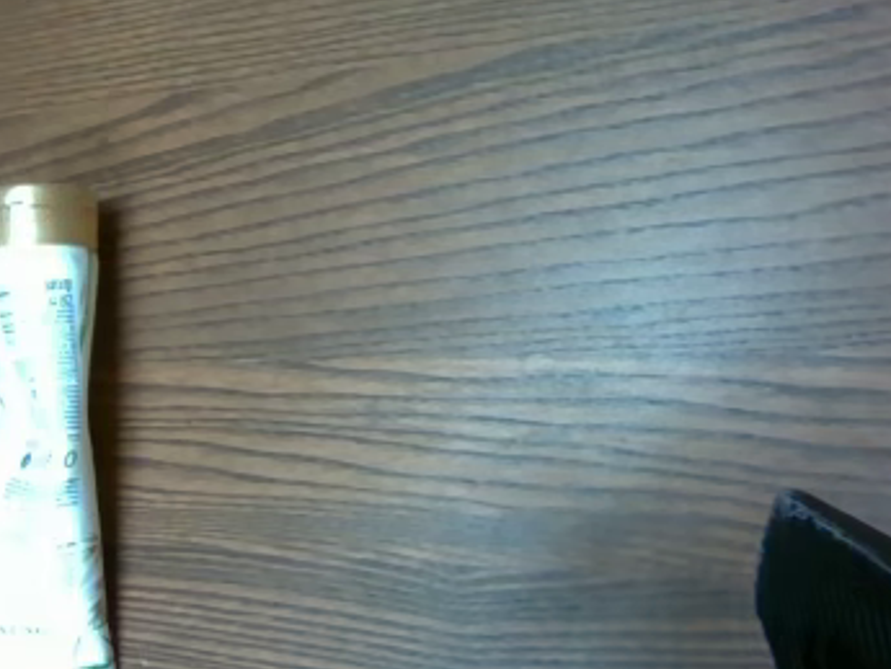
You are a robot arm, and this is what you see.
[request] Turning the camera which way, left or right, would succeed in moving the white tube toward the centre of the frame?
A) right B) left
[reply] B
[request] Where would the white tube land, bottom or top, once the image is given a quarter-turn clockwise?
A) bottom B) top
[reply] B
